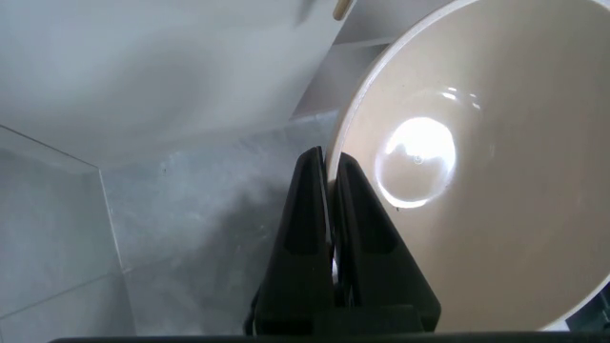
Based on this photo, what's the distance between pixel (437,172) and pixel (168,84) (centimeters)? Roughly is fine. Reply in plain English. Measured point to point, pixel (437,172) and pixel (168,84) are 30 cm apart.
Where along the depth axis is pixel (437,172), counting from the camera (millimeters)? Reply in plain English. Along the camera's viewing axis, pixel (437,172) is 182 mm out.
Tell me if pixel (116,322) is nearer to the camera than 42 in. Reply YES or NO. YES
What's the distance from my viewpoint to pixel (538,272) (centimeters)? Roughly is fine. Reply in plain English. Seen from the camera, pixel (538,272) lies at a depth of 15 cm.
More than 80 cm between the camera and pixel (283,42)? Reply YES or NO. NO
